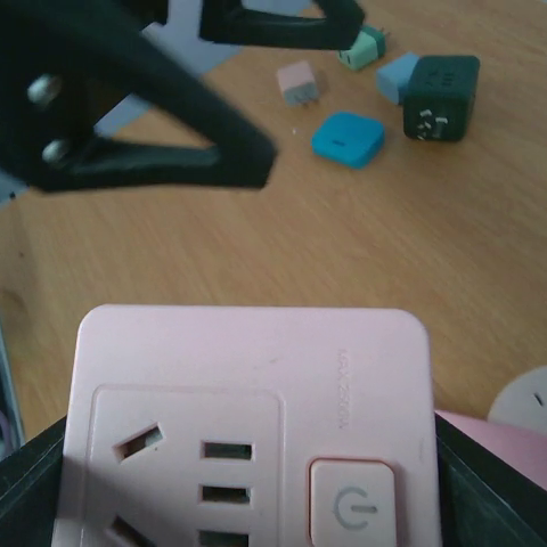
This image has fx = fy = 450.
Tell me how wide the plug at <442, 86> is.
[1] 5.8cm [2] 2.8cm [3] 11.9cm
1
So how far away from us is the plug at <442, 86> in this picture?
[1] 70.9cm [2] 39.4cm
2
